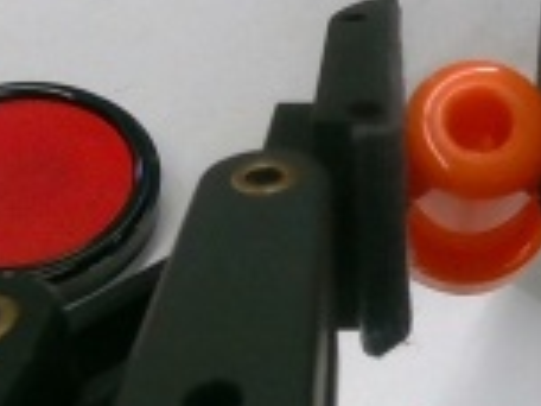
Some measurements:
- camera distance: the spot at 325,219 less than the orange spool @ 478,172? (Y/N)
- Y
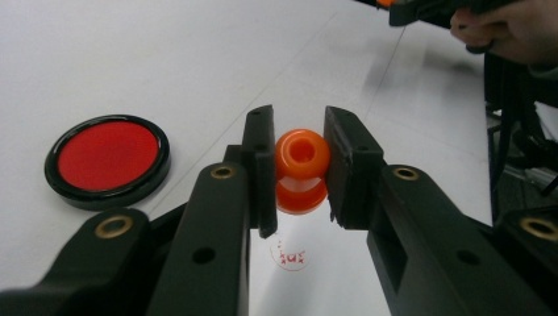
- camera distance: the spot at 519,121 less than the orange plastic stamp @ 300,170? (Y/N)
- N
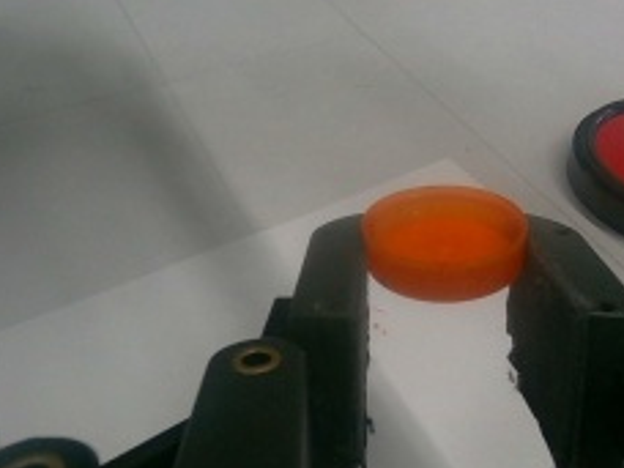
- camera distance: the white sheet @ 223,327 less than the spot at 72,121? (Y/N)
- Y
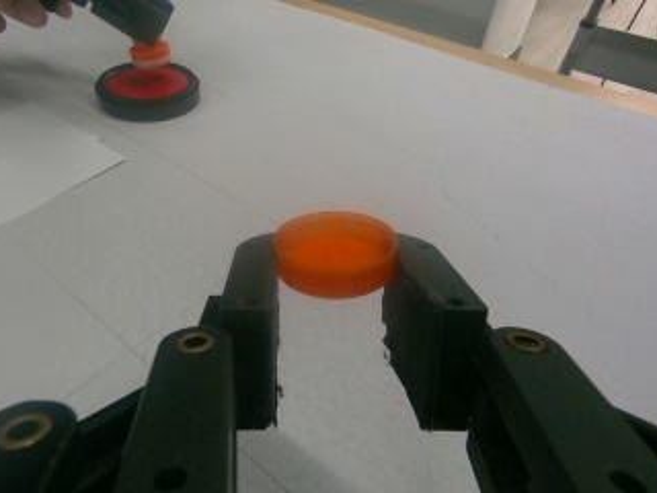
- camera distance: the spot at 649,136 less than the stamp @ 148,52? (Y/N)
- N
